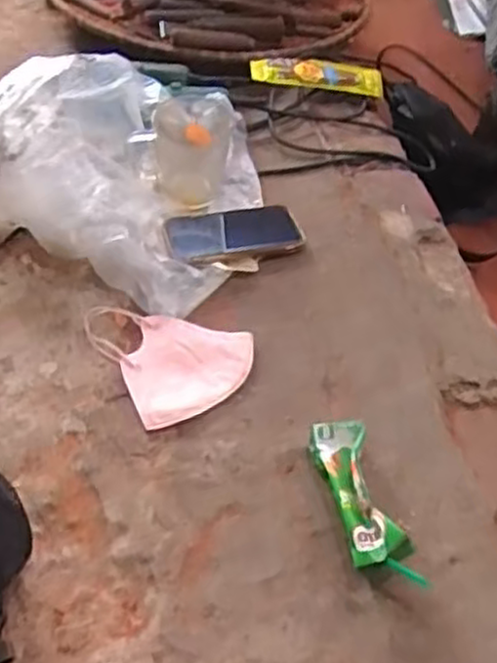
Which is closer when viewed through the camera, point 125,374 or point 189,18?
point 125,374

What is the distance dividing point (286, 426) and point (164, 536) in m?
0.14

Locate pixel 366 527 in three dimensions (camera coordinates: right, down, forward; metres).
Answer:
(0.085, 0.140, 0.551)

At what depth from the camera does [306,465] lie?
0.62 meters

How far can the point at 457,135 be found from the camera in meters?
0.90

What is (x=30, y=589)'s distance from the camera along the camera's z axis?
548mm

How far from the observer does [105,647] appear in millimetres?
531

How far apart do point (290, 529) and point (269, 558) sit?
28 millimetres

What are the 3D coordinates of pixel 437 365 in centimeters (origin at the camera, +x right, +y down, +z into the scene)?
(17.2, 3.0, 67.5)

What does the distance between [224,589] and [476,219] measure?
22.68 inches

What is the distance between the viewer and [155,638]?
1.754 ft

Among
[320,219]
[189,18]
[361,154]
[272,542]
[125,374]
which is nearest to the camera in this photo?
[272,542]

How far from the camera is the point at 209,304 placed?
2.391ft

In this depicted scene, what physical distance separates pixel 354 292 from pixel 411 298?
5.6 centimetres

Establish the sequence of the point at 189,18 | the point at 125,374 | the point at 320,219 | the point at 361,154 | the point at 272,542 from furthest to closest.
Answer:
the point at 189,18 > the point at 361,154 > the point at 320,219 > the point at 125,374 > the point at 272,542

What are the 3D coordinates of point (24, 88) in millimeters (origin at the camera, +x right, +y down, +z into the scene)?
(-224, -244, 722)

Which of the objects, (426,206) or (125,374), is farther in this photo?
(426,206)

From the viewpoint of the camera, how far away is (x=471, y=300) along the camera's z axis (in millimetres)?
744

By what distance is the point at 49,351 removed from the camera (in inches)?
26.86

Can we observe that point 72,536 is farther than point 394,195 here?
No

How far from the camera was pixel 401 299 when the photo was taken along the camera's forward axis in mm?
726

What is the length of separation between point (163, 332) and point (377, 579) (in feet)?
0.93

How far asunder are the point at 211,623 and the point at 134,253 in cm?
33.8
